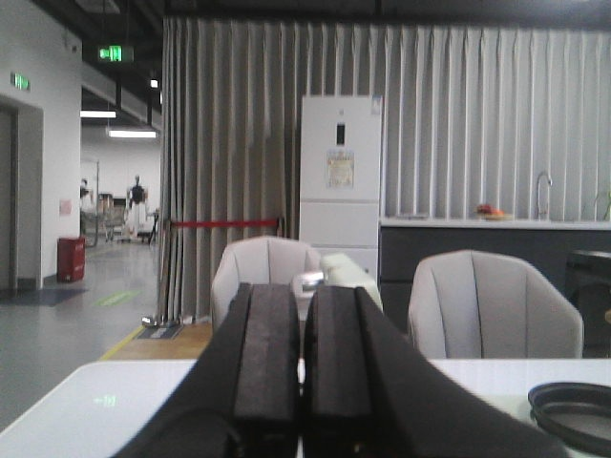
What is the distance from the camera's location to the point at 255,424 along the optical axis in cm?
7.3

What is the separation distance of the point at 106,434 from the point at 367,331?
63.7 cm

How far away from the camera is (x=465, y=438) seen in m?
0.065

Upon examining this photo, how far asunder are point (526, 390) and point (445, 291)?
62.6 centimetres

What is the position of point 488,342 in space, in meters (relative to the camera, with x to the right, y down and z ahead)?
(0.535, 0.395, 1.388)

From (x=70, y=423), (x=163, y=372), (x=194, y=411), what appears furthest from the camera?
(x=163, y=372)

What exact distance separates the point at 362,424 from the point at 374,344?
1.5 cm

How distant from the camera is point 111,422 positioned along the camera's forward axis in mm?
639

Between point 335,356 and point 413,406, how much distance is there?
2.1 centimetres

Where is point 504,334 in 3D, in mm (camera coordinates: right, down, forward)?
(578, 370, 1377)

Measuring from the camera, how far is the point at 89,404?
696 millimetres

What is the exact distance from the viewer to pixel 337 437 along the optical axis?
0.077m

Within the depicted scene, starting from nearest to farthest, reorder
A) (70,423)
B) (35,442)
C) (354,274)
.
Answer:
1. (354,274)
2. (35,442)
3. (70,423)

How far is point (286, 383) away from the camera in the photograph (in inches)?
3.17

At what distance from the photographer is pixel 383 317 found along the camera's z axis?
0.097m

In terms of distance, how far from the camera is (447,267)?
1.436m

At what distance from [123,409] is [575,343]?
1.152 meters

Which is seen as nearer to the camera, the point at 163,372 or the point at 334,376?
the point at 334,376

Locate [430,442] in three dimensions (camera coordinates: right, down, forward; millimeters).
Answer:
(17, 32, 65)

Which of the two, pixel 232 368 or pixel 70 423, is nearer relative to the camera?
pixel 232 368

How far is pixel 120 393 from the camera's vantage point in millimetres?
734

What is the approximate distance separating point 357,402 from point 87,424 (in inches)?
26.71

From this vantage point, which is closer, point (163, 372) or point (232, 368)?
point (232, 368)
